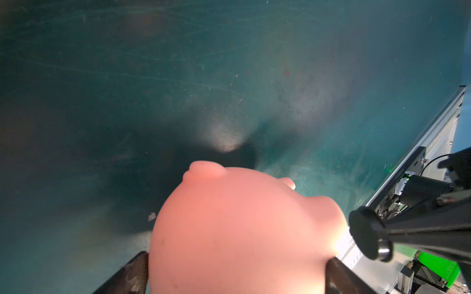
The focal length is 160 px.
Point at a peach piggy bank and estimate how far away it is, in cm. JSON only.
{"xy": [242, 237], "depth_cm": 7.2}
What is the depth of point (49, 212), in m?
0.10
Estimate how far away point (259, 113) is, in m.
0.15
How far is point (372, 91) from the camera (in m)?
0.23
